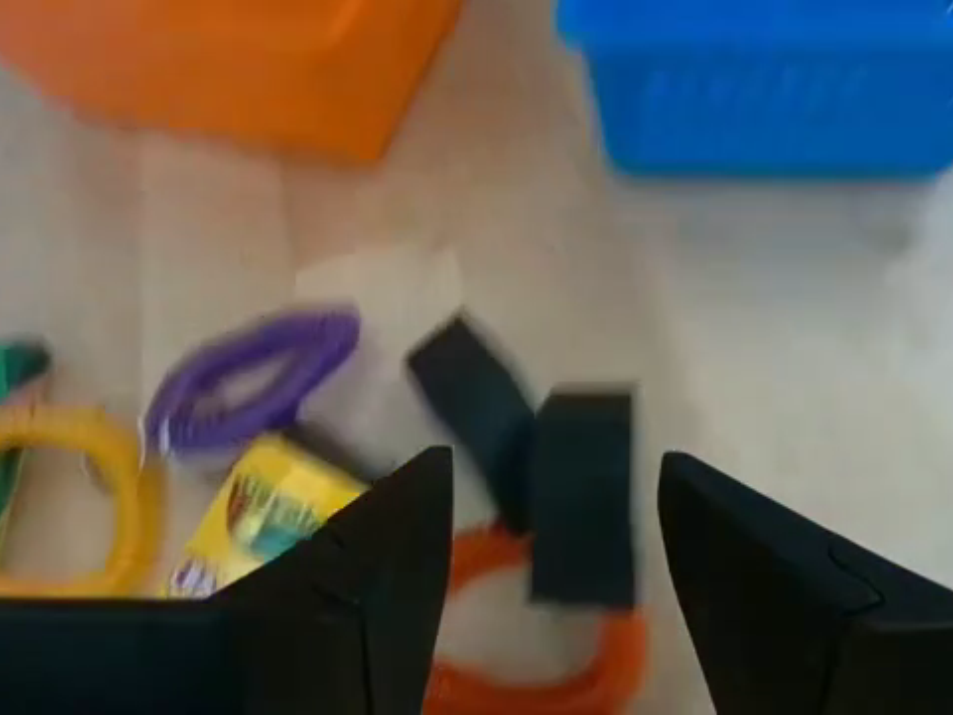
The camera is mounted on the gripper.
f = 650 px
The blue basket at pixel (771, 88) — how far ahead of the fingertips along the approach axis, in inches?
2.0 in
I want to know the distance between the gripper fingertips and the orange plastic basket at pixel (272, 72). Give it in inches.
5.0 in
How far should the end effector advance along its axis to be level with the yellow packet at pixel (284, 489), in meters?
0.025 m
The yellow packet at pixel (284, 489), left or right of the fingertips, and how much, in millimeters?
Left by 55 mm
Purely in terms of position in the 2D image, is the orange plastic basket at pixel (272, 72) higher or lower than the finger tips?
Higher
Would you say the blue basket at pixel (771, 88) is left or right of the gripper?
Right
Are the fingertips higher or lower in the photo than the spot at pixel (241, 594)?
Higher
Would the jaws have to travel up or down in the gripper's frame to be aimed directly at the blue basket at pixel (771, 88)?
Up
